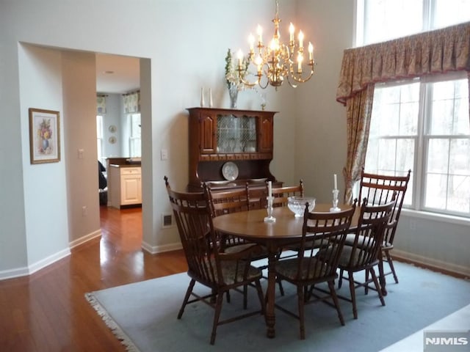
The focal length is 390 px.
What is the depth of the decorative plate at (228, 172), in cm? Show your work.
Edge pixels: (230, 161), (230, 181)
Actual size ≈ 25.7 cm
Size in the image = 181 - 161 = 20 px
Distance from the camera = focal length * actual size / size in the image = 390 * 25.7 / 20 = 501.1 cm
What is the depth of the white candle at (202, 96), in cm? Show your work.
Edge pixels: (202, 87), (202, 107)
Actual size ≈ 24.1 cm
Size in the image = 107 - 87 = 20 px
Distance from the camera = focal length * actual size / size in the image = 390 * 24.1 / 20 = 469.9 cm
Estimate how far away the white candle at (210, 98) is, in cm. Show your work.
Edge pixels: (210, 88), (210, 107)
Actual size ≈ 23.6 cm
Size in the image = 107 - 88 = 19 px
Distance from the camera = focal length * actual size / size in the image = 390 * 23.6 / 19 = 484.4 cm
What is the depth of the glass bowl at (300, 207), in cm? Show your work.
Edge pixels: (287, 206), (315, 206)
Actual size ≈ 23.0 cm
Size in the image = 315 - 287 = 28 px
Distance from the camera = focal length * actual size / size in the image = 390 * 23.0 / 28 = 320.4 cm
